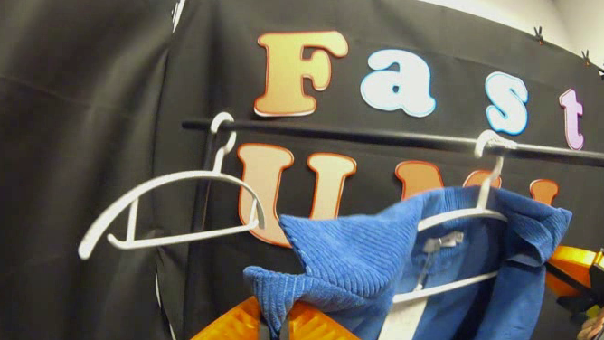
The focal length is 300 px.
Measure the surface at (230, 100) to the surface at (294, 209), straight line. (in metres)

0.419 metres

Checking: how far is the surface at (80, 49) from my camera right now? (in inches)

16.7 inches

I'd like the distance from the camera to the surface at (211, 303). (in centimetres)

85.6 centimetres

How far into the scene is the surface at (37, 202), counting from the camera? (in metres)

0.371 metres

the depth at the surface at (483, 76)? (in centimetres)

81.9 centimetres

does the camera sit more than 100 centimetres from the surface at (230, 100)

no

